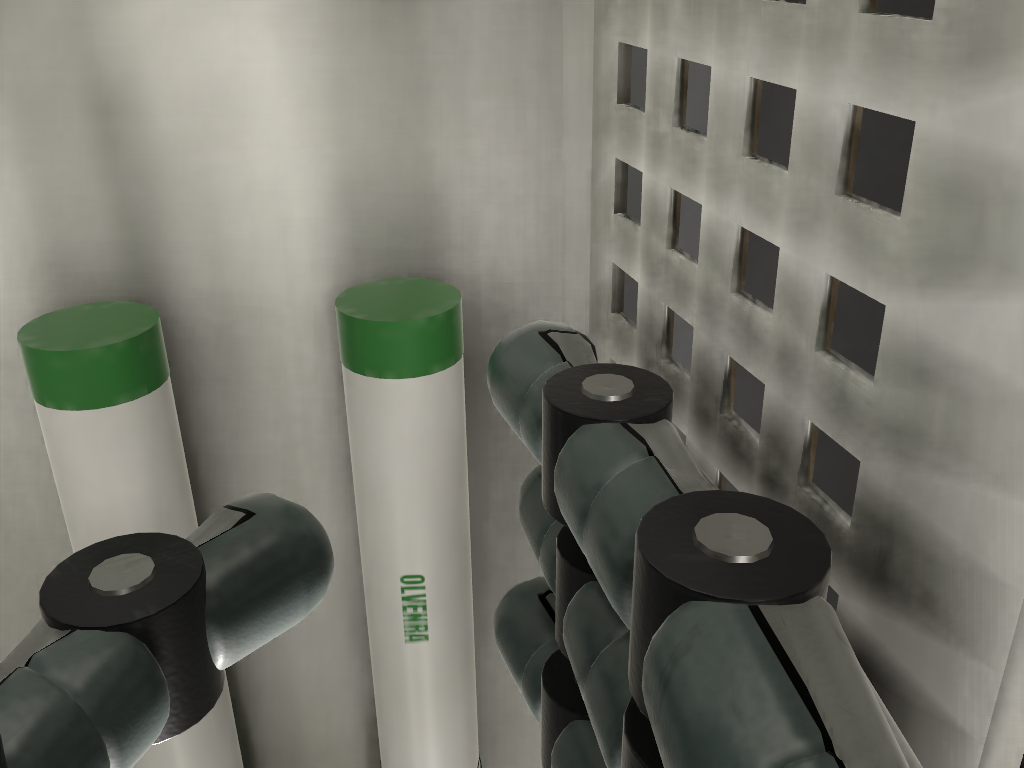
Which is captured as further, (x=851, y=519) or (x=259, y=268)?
(x=259, y=268)

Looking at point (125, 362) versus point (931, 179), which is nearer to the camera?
point (931, 179)

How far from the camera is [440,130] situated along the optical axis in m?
0.130

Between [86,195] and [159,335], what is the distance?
0.021m

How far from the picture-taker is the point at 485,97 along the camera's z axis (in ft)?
0.425

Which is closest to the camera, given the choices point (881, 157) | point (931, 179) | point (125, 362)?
point (931, 179)

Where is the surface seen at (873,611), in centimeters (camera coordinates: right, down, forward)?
(3.2, 2.0, 8.3)

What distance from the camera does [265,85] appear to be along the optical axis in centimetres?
12.4

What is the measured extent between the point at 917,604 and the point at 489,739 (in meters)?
0.121

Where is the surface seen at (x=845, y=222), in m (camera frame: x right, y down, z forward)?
(0.028, -0.013, 0.079)

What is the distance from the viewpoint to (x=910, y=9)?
13.7 cm

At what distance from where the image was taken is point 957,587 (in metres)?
0.072

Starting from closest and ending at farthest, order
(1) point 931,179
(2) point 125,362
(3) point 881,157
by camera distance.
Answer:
1. (1) point 931,179
2. (2) point 125,362
3. (3) point 881,157

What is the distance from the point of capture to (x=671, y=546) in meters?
0.072

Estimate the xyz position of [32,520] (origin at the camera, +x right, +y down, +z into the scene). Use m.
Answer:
(-0.073, 0.021, 0.144)

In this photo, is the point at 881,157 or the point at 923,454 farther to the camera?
the point at 881,157

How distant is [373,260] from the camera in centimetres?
13.6

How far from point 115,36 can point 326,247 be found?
1.45 inches

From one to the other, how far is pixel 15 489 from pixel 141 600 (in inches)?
2.28

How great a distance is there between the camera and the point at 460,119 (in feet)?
0.427

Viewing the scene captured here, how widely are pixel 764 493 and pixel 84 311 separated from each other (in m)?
0.091

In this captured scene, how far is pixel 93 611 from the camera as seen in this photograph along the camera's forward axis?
0.095 meters
